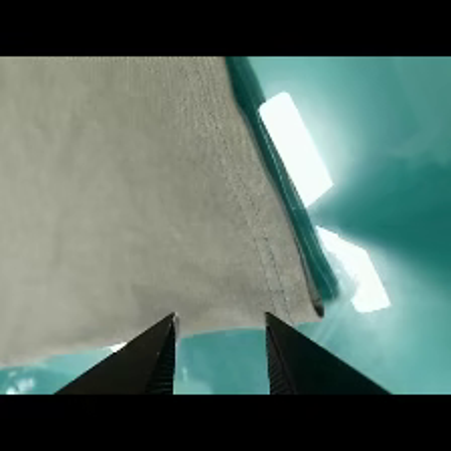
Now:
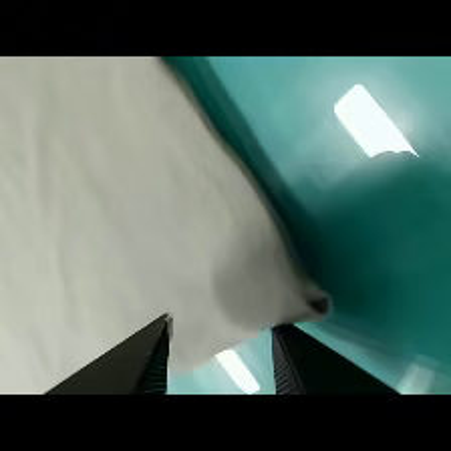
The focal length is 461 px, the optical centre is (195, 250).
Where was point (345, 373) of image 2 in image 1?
on the gripper
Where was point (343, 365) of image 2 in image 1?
on the gripper
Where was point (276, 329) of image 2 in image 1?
on the gripper
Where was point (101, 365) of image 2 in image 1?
on the gripper
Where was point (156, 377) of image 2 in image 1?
on the gripper
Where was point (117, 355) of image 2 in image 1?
on the gripper
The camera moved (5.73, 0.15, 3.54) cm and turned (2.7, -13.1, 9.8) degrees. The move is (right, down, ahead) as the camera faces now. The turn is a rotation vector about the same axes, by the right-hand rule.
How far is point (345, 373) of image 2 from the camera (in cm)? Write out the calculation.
In image 1: it moves with the camera, so can't triangulate
Depth by eye ≈ 11.5 cm
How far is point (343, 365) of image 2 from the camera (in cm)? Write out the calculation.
In image 1: it moves with the camera, so can't triangulate
Depth by eye ≈ 11.9 cm
